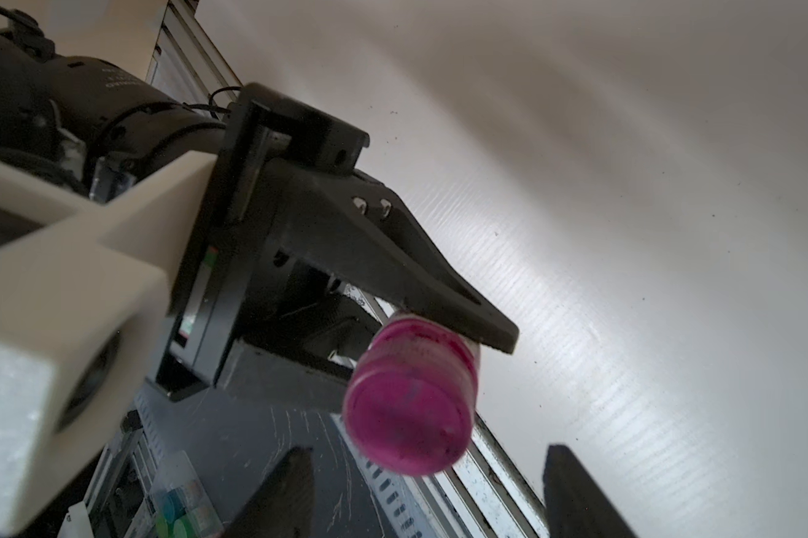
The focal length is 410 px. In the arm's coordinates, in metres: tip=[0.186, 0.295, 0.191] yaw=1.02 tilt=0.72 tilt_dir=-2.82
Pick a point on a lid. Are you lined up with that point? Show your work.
Lid: pixel (409, 414)
Where the gripper would land if lowered straight down: (442, 459)
Gap right in the picture ≈ -0.007 m
Gap up in the picture ≈ 0.011 m
Picture right, in the arm's axes = (cos(yaw), sin(yaw)) = (cos(1.02), sin(1.02)) = (0.523, 0.852)
Picture up, in the arm's axes = (-sin(yaw), cos(yaw)) = (-0.852, 0.523)
Move = gap right × picture right + gap up × picture up = -0.007 × (0.523, 0.852) + 0.011 × (-0.852, 0.523) = (-0.013, 0.000) m
New position = tip + move = (0.186, 0.295) + (-0.013, 0.000) = (0.173, 0.295) m
Distance to move = √((-0.013)² + 0.000²) = 0.013 m
Lined up (within 0.02 m)? 0.013 < 0.02, so yes
